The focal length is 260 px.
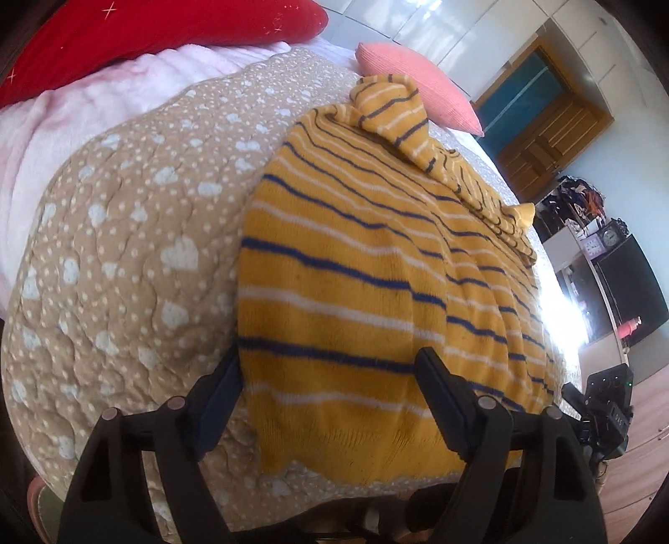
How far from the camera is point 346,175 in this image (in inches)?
6.92

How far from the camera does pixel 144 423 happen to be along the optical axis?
58mm

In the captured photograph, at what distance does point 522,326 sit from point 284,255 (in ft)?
0.805

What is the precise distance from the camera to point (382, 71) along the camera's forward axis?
18.61 inches

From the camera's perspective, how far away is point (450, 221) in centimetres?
24.4

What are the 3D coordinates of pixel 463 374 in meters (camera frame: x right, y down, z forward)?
(0.085, 0.060, 0.142)

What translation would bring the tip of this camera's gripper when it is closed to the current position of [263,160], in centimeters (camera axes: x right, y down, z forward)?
(-4.3, -11.2, 1.9)

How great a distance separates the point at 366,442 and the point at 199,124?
22.3 cm

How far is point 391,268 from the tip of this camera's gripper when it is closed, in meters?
0.052

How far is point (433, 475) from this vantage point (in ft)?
0.405

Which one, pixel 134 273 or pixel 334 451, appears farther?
pixel 334 451

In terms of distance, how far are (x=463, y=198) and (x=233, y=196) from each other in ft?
0.863

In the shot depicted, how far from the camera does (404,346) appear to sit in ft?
0.393

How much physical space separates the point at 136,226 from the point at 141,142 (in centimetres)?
6.6

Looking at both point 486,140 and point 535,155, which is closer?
point 535,155

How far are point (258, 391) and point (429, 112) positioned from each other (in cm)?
74.8

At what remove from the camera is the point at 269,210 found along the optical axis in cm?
11.4

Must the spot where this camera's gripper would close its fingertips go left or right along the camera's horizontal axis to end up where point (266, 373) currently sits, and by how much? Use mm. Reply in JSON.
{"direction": "left", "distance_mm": 26}

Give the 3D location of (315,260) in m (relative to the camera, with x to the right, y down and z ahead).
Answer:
(-0.007, -0.009, 0.116)

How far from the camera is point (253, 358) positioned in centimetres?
9.8

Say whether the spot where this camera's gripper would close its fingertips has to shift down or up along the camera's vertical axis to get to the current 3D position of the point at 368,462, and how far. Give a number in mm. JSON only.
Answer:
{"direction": "down", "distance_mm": 62}

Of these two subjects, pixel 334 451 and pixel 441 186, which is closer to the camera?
pixel 334 451

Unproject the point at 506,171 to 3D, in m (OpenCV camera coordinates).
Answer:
(2.146, -1.346, 2.416)

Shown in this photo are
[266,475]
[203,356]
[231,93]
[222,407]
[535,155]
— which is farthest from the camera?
[535,155]

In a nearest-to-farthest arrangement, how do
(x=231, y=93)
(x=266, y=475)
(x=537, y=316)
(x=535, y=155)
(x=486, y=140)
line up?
(x=266, y=475) < (x=231, y=93) < (x=537, y=316) < (x=535, y=155) < (x=486, y=140)

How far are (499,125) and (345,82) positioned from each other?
10.725 feet

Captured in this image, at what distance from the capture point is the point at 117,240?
0.084m
